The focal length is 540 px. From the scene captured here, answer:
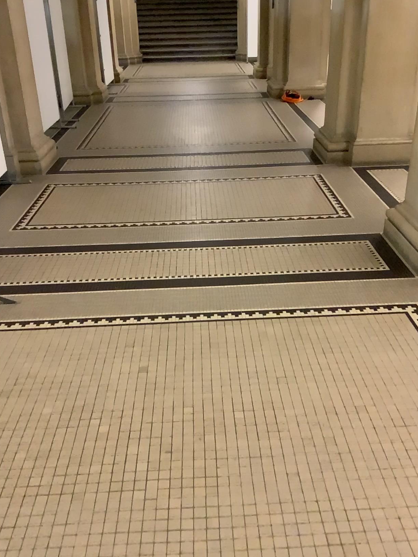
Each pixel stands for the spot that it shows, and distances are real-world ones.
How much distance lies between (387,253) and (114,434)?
2372 millimetres

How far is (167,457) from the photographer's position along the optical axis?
218cm

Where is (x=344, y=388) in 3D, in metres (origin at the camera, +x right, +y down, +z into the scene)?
(0.62, 0.51, 2.51)

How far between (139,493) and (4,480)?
0.53 m

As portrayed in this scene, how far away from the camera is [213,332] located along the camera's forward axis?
117 inches

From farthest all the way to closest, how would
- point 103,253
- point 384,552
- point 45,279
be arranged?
point 103,253 > point 45,279 > point 384,552

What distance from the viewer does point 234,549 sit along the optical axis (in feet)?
5.94

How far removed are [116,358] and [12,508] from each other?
94cm

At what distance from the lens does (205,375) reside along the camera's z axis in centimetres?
264

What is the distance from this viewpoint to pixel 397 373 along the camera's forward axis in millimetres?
2598

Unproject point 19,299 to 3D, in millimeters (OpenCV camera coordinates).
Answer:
(-1162, 128, 3369)

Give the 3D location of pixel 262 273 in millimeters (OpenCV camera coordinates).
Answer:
(350, -31, 3572)

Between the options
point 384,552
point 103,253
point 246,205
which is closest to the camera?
point 384,552

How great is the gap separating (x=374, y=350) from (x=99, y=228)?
249cm

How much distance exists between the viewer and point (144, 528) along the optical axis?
1.89 m

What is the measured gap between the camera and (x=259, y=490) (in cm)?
202

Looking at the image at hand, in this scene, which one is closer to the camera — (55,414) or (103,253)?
(55,414)

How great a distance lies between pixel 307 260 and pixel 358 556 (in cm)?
220

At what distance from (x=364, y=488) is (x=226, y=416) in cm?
64

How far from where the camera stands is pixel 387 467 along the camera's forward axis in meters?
2.09

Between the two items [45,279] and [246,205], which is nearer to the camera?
[45,279]

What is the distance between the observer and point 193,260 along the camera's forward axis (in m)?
3.79
